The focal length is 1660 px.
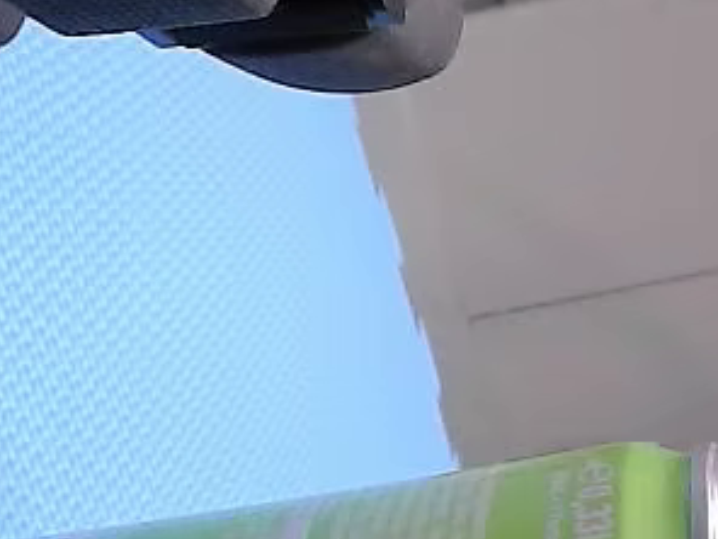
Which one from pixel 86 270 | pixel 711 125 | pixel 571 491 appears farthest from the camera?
pixel 711 125

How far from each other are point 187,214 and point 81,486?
115 mm

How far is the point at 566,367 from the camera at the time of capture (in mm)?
2521

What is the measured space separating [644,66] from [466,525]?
90.32 inches

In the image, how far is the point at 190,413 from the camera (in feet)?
1.348

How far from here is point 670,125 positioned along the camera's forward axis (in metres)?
2.416

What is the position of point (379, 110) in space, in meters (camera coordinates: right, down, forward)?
(0.033, -0.241, 2.493)

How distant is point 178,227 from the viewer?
43.2 centimetres

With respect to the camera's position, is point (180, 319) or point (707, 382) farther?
point (707, 382)

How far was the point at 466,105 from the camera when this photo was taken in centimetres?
246.9

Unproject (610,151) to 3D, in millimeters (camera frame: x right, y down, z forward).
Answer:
(382, -178, 2439)

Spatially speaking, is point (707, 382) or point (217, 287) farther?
point (707, 382)

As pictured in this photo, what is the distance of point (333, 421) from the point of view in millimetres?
520

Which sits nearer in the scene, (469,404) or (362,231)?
(362,231)

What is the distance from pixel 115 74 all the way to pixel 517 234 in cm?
209.9

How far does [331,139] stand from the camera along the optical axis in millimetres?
589

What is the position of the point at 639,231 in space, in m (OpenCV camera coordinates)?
(0.428, -0.059, 2.454)

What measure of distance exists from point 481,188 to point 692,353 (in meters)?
0.415

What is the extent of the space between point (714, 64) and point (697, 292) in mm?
349

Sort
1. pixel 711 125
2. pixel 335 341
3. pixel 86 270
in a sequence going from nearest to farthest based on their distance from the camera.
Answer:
pixel 86 270 < pixel 335 341 < pixel 711 125

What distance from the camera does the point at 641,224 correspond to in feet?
8.042

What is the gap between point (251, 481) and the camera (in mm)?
440

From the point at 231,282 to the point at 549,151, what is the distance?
80.02 inches
